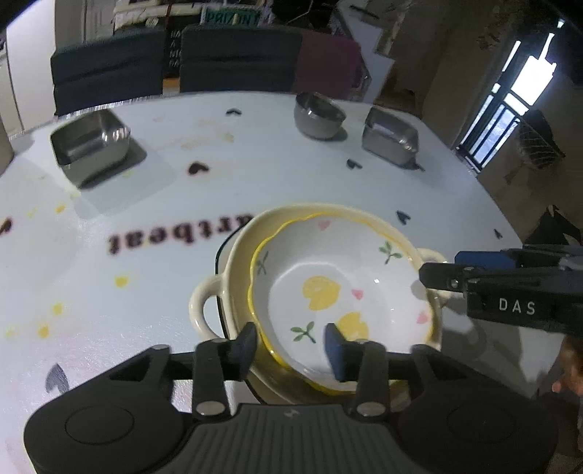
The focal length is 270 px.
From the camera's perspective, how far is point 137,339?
0.199m

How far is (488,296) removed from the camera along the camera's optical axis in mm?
124

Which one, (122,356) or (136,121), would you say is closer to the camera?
(122,356)

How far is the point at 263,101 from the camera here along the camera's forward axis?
1.529 ft

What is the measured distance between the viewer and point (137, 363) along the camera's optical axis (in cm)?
8.1

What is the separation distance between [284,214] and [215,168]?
0.168m

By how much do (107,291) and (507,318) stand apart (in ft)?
1.006

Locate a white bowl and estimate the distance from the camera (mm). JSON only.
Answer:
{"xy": [328, 277], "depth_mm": 234}

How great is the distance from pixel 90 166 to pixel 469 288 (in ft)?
1.283

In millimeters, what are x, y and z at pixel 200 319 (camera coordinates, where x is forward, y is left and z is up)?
(153, 53, -30)

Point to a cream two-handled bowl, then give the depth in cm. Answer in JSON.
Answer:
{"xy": [237, 262], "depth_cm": 18.6}

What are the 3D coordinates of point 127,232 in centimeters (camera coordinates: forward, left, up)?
(24.9, 17.3, 3.7)

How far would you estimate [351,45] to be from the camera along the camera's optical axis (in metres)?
1.407

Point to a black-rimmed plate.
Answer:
(219, 255)

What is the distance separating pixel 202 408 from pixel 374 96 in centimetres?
271.4

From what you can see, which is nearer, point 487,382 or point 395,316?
point 487,382

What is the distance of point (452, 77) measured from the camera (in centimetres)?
184.3

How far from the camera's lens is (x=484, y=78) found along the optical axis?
152.9 centimetres

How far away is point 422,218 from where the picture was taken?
37.9 cm
